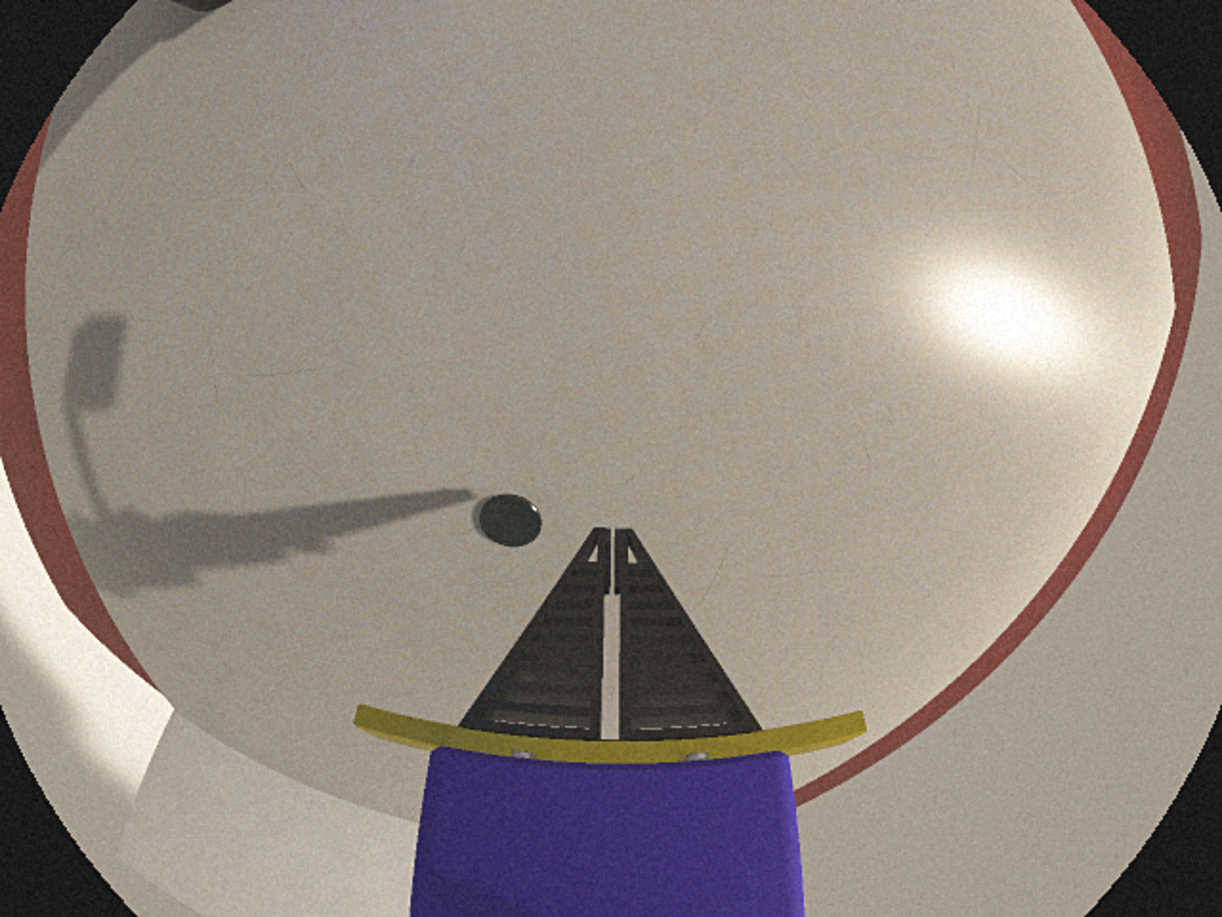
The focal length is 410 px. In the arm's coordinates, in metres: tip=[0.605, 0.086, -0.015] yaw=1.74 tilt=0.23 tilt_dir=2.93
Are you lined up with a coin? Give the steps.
Coin: at (510, 520)
Going straight down, the gripper lands at: (606, 481)
Offset right in the image: about -0.036 m
Offset up in the image: about -0.015 m
Image right, in the arm's axes = (cos(yaw), sin(yaw)) = (cos(1.74), sin(1.74)) = (-0.168, 0.986)
Image up, in the arm's axes = (-sin(yaw), cos(yaw)) = (-0.986, -0.168)
Move = offset right * image right + offset up * image up = -0.036 * (-0.168, 0.986) + (-0.015) * (-0.986, -0.168) = (0.021, -0.033) m
Goal = tip + move = (0.605, 0.086) + (0.021, -0.033) = (0.626, 0.053) m
Length of the move = sqrt(0.021^2 + (-0.033)^2) = 0.039 m
Lined up (within 0.02 m)? 0.039 >= 0.02, so no
